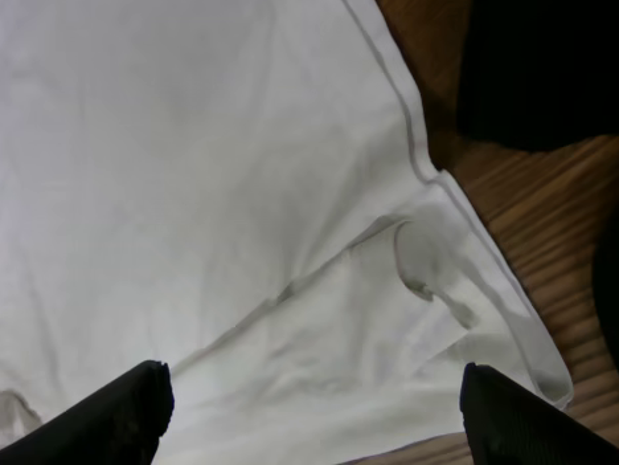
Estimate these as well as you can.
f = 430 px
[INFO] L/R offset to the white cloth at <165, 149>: 8cm to the left
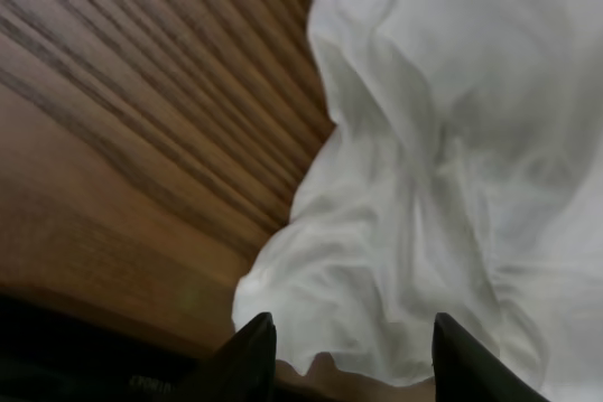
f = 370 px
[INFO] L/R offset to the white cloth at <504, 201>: 6cm to the right
